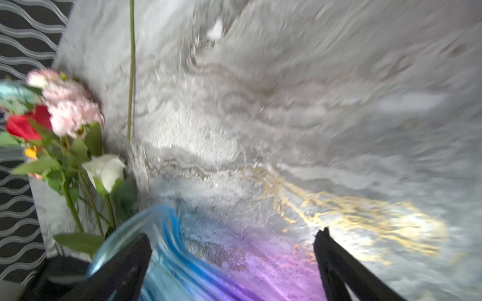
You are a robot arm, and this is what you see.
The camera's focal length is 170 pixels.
[request] Relative to my fingertips, how far to the side is the long thin green stem at column 133, row 40, in cm? Digits only. Count right as positive.
[reply] -14.6
[request] State the lateral offset of the white rosebud at column 106, row 166 with respect to the gripper tips. (in cm) Digits only. Count right as positive.
[reply] -18.7
[request] Tool tip moves 7.5 centimetres along its heading. Still short of the white rosebud at column 106, row 166 afterwards?
[reply] Yes
[request] Need depth of the long thin green stem at column 133, row 40 from the camera. (in cm) Digits only.
[reply] 25.5
